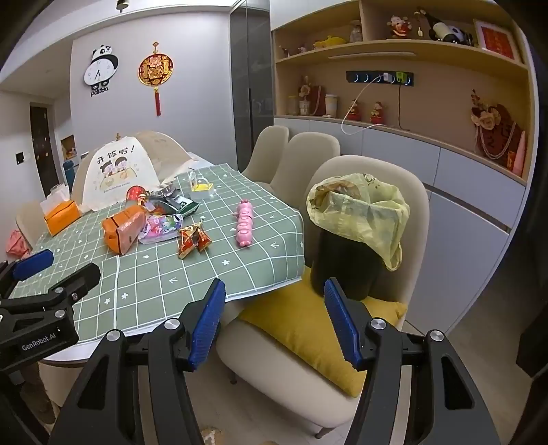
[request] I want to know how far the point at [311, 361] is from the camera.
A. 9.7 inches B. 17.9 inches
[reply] B. 17.9 inches
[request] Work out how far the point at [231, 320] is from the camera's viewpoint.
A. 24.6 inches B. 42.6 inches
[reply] A. 24.6 inches
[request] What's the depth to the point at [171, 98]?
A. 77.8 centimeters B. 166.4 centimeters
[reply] B. 166.4 centimeters
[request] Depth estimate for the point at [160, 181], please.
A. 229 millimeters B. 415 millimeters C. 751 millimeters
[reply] C. 751 millimeters
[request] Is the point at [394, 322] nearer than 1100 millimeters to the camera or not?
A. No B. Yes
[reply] B. Yes
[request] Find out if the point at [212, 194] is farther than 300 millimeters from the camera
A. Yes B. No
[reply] A. Yes
